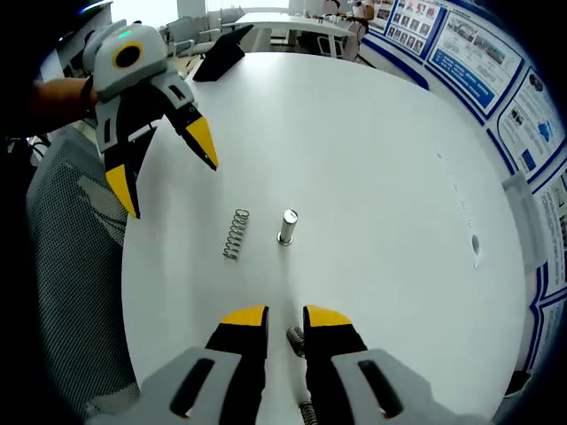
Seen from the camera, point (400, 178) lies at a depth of 0.258 metres.
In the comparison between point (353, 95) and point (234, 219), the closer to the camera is point (234, 219).
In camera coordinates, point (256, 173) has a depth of 0.232 metres.
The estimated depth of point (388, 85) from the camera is 0.431 metres.
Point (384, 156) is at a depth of 0.273 metres.
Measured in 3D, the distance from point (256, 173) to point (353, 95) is 0.326 metres.
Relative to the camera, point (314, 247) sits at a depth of 0.201 metres.
